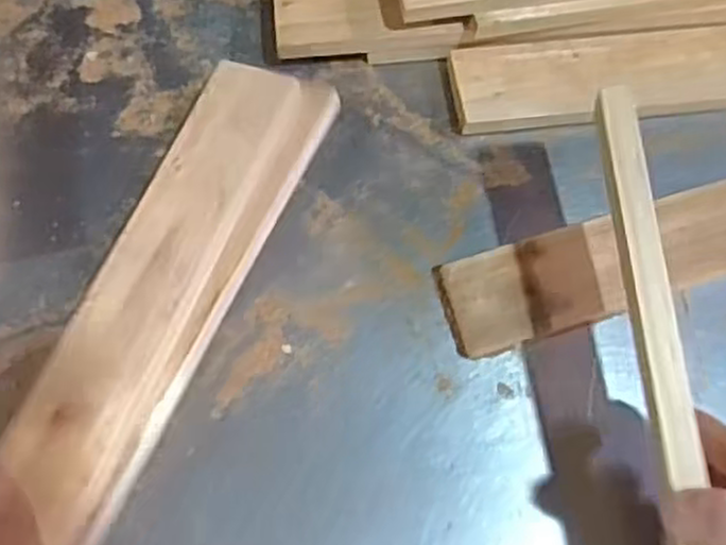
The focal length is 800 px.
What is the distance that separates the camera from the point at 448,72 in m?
0.647

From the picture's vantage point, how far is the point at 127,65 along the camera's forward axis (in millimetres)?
650

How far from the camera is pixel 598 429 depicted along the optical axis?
0.583m

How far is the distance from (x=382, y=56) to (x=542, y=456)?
1.081 feet

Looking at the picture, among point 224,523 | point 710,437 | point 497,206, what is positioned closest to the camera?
point 710,437

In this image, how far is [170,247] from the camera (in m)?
0.555

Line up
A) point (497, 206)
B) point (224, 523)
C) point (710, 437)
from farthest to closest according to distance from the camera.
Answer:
point (497, 206), point (224, 523), point (710, 437)

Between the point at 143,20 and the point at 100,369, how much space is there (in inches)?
11.97

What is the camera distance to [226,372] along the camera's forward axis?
573mm

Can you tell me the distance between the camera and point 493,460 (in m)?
0.567

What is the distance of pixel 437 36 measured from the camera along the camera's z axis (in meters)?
0.634

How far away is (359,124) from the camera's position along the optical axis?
2.093ft

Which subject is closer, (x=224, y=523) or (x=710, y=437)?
(x=710, y=437)

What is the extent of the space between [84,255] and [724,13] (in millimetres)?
540

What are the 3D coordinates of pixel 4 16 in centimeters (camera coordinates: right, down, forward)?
(-30.6, -21.8, 66.2)

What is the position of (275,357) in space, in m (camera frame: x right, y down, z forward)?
(-0.062, 0.058, 0.581)

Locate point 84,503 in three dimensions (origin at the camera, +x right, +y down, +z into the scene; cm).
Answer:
(-16.8, 13.7, 50.6)

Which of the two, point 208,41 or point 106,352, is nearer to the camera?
point 106,352

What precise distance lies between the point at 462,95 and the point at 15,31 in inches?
14.92

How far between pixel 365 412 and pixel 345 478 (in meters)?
0.045

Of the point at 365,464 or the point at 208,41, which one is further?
the point at 208,41

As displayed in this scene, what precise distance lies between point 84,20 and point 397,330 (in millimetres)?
372

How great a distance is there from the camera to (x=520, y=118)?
24.52 inches
